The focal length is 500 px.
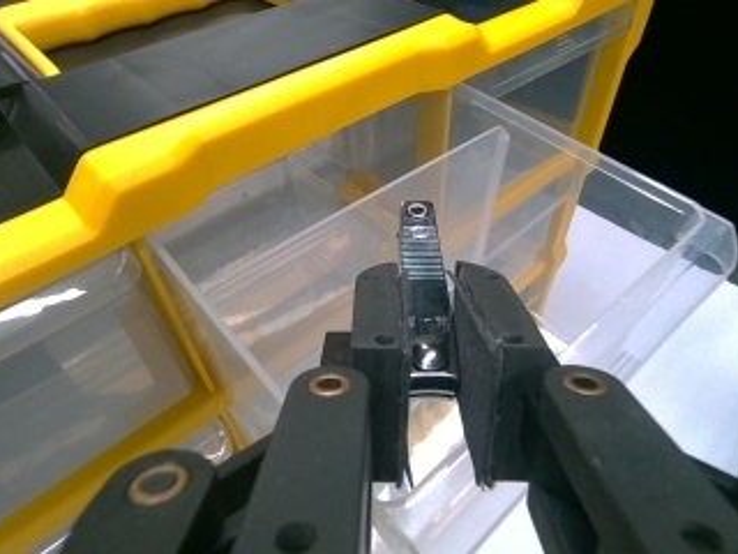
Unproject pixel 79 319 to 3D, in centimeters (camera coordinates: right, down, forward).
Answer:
(-7.8, 1.1, 13.5)

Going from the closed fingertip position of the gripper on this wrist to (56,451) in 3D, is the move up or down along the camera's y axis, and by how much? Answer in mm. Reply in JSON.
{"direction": "down", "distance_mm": 47}

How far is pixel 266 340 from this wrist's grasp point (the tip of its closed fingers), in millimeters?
62

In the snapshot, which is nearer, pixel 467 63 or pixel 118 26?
pixel 467 63

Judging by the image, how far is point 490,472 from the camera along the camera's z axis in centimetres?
8.0

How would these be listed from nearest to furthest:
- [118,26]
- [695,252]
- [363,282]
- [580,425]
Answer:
[580,425], [363,282], [695,252], [118,26]

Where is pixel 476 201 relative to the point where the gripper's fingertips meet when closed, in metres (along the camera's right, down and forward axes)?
(0.029, -0.036, 0.074)

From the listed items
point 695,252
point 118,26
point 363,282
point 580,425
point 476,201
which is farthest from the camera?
point 118,26

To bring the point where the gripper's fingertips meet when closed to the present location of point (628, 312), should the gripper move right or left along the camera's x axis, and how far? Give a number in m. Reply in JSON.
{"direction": "right", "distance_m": 0.054}

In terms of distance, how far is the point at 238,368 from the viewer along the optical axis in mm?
119

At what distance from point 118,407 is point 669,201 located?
0.592ft

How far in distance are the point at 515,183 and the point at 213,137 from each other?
0.112 meters

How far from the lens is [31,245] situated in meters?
0.111

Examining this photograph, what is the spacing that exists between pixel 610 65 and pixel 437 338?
0.231 meters

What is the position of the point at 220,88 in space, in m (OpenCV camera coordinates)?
(-0.042, -0.053, 0.140)

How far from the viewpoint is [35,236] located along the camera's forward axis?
0.368ft

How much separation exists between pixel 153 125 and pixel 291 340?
76 mm

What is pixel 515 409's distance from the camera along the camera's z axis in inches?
3.02

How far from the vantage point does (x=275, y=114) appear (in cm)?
13.7

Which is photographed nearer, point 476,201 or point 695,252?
point 695,252

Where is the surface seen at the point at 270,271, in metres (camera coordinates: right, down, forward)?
(-0.027, -0.002, 0.138)

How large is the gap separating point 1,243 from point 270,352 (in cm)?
7.9

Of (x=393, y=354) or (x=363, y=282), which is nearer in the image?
(x=393, y=354)

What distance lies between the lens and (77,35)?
20.4cm

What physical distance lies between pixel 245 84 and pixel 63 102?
0.050 metres

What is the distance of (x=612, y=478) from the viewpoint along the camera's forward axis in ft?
0.175

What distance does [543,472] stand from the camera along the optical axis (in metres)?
0.072
